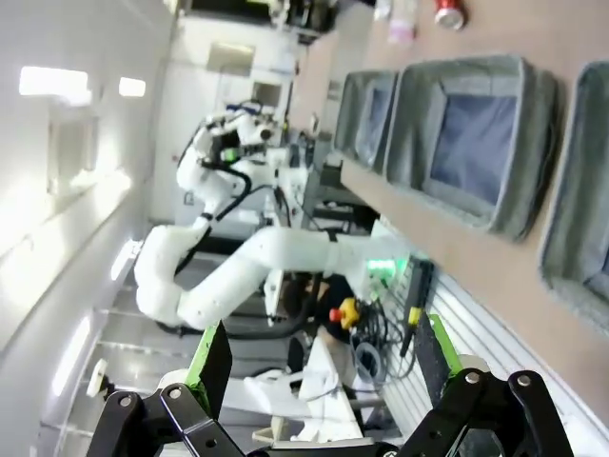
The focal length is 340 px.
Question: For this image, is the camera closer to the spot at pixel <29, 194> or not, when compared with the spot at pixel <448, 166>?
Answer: No.

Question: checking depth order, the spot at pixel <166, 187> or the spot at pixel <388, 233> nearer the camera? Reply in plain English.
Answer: When the spot at pixel <166, 187> and the spot at pixel <388, 233> are compared by distance to the camera, the closer is the spot at pixel <388, 233>.

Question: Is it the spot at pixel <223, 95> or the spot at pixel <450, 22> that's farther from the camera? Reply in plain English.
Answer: Of the spot at pixel <223, 95> and the spot at pixel <450, 22>, the one sitting further away is the spot at pixel <223, 95>.

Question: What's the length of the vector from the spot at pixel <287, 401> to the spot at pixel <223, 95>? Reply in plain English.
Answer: A straight line from the spot at pixel <287, 401> to the spot at pixel <223, 95> would be 515.4 centimeters long.

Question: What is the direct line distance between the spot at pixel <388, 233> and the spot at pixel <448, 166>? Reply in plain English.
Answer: The spot at pixel <388, 233> and the spot at pixel <448, 166> are 47.6 centimeters apart.

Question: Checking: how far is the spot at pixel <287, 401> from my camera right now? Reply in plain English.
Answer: Relative to the camera, the spot at pixel <287, 401> sits at a depth of 105.6 centimeters.

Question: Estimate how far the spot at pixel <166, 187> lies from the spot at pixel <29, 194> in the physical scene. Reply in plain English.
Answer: From the spot at pixel <29, 194> to the spot at pixel <166, 187> it is 373.5 centimeters.

